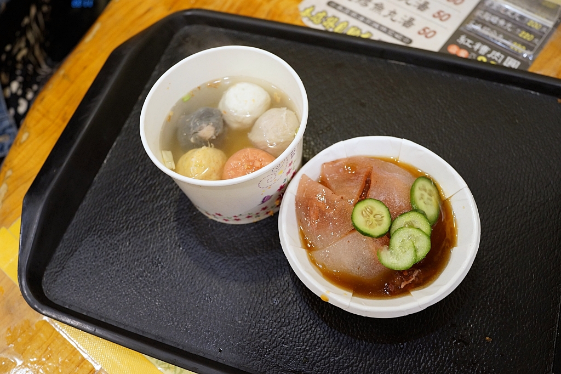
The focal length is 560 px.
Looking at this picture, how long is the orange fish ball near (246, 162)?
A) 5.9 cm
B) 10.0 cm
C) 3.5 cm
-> C)
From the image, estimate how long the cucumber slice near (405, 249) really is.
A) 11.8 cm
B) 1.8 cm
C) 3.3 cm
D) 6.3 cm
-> C)
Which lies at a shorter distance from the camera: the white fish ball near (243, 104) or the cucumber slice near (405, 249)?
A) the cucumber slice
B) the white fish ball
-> A)
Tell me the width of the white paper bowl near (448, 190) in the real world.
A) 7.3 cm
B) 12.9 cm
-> B)
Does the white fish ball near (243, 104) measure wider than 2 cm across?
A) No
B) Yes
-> B)
